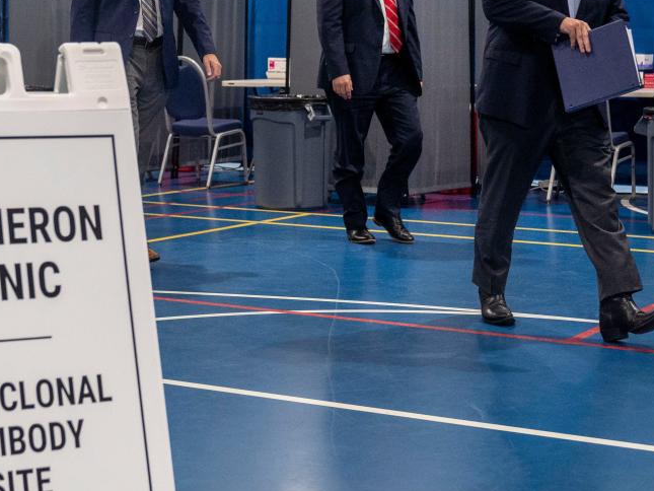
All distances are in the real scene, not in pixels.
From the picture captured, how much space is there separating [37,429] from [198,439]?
4.40 feet

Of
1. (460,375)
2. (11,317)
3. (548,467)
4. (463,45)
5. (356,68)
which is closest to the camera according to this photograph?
(11,317)

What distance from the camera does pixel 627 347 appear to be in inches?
231

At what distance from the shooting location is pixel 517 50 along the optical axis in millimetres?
5826

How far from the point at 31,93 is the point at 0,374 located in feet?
2.01

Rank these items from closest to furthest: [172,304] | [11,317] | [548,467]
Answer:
1. [11,317]
2. [548,467]
3. [172,304]

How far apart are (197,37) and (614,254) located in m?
2.86

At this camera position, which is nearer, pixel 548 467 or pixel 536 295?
pixel 548 467

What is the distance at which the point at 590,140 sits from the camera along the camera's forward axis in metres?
5.76

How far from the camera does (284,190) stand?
10585 mm

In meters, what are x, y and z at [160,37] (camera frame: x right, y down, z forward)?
(-0.85, -1.07, 7.58)

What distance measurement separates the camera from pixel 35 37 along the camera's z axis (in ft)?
43.0

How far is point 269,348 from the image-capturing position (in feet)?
18.9

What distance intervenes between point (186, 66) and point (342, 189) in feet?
11.8

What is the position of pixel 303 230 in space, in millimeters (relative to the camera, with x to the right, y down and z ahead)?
(-148, -93, 9398)

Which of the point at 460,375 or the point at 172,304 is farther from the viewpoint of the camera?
the point at 172,304

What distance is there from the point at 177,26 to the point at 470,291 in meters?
6.05

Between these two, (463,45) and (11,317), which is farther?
(463,45)

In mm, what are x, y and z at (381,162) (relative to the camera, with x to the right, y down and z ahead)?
(408, -617, 11089)

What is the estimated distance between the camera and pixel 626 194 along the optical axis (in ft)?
38.4

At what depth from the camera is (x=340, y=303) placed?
6.77 meters

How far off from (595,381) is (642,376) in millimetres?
200

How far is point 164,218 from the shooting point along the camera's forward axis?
10.0 metres
